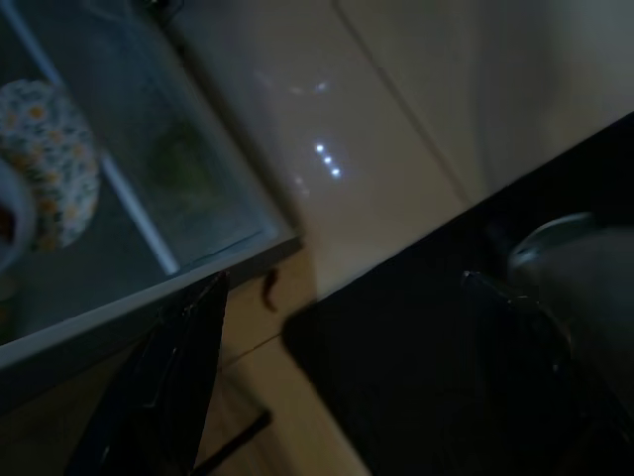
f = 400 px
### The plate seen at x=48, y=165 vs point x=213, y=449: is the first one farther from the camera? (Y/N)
N

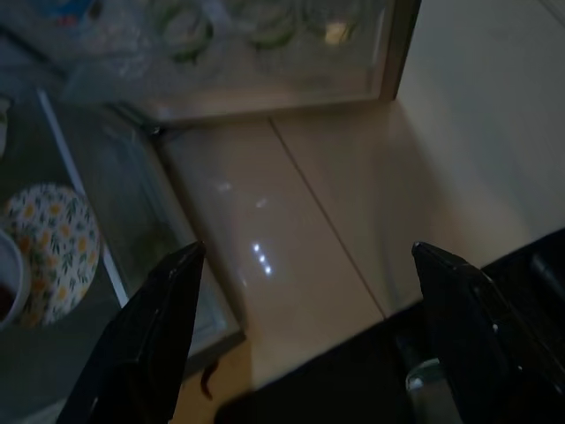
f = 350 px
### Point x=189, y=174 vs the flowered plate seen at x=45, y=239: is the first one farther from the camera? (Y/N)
Y

